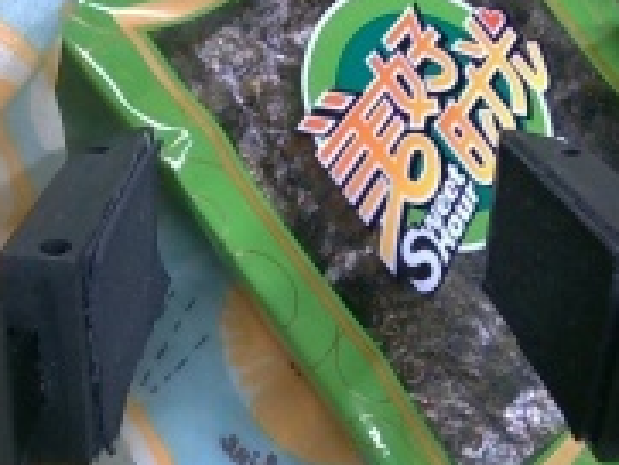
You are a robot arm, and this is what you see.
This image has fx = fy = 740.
Query: Looking at this photo, what's the depth of the seaweed packet at (408,121)?
Result: 12.7 centimeters, roughly.
Query: What's the distance from my viewpoint to the surface at (210,165)?
Result: Roughly 10.6 centimeters.
Query: Looking at this photo, what's the depth of the surface at (610,408)?
Result: 7.9 centimeters from the camera.
Query: ok so the surface at (159,104) and the surface at (490,8), which one is further away from the camera in this shot
Result: The surface at (490,8), by depth.
Query: Could you work out the distance between the surface at (53,442) and the seaweed packet at (408,121)?
Result: roughly 7.8 centimeters
Query: Range to the surface at (100,418)?
Result: I'd estimate 7.7 centimeters.
Query: What's the camera depth reading for the surface at (8,193)?
Result: About 8.9 centimeters from the camera.
